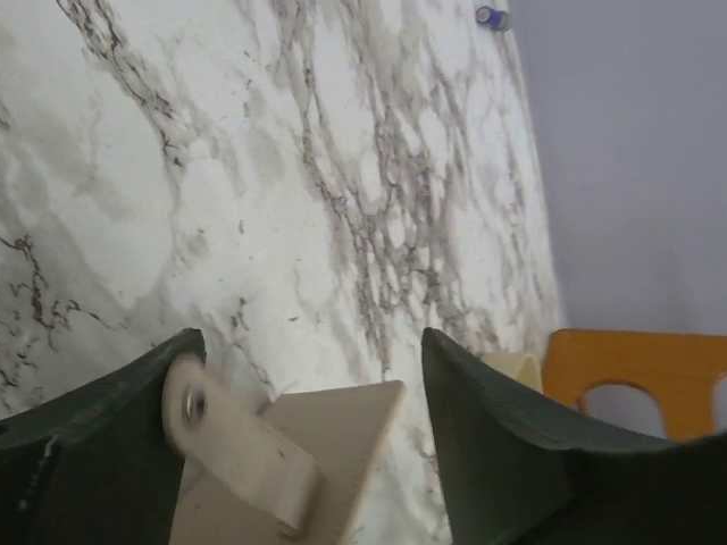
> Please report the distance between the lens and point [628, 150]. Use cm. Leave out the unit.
60.5
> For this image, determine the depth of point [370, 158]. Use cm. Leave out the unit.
31.1
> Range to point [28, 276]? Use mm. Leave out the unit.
146
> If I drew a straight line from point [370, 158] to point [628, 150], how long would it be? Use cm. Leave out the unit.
43.5
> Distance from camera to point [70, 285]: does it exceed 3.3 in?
yes
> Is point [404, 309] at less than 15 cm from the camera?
no
